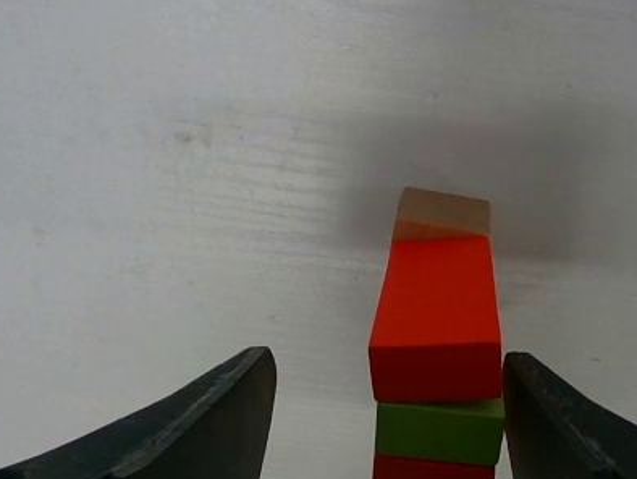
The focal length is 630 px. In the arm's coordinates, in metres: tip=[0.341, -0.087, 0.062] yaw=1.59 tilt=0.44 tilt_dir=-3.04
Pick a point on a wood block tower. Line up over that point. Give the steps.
Wood block tower: at (437, 361)
Where the gripper would land: (387, 363)
Error right in the picture ≈ 0.011 m
Error up in the picture ≈ 0.018 m
Picture right, in the arm's axes = (cos(yaw), sin(yaw)) = (cos(1.59), sin(1.59)) = (-0.019, 1.000)
Picture up, in the arm's axes = (-sin(yaw), cos(yaw)) = (-1.000, -0.019)
Move = error right · picture right + error up · picture up = 0.011 · (-0.019, 1.000) + 0.018 · (-1.000, -0.019) = (-0.018, 0.011) m
New position = tip + move = (0.341, -0.087) + (-0.018, 0.011) = (0.323, -0.076) m
Distance to move = √((-0.018)² + 0.011²) = 0.021 m
Already lined up (within 0.02 m)? 0.021 ≥ 0.02, so no
